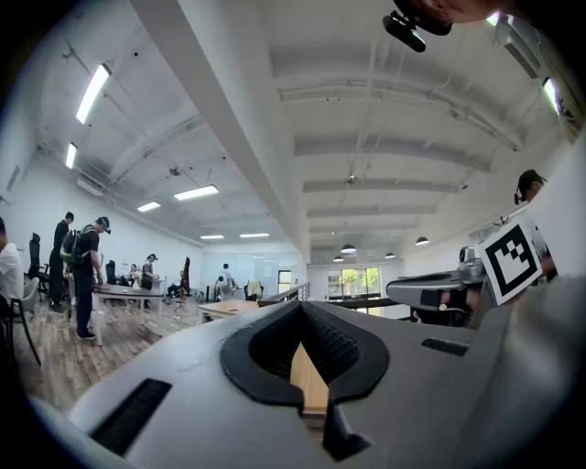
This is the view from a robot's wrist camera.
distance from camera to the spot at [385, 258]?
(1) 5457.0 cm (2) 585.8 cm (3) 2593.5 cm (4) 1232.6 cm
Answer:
2
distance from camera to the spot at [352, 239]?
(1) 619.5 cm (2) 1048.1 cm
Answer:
1
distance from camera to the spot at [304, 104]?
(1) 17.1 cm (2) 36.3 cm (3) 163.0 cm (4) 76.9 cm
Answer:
3
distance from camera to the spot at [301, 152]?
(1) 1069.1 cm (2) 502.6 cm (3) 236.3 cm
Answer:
3
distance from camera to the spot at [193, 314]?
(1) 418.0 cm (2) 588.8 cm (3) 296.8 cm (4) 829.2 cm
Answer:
3
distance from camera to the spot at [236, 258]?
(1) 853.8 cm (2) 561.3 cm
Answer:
2
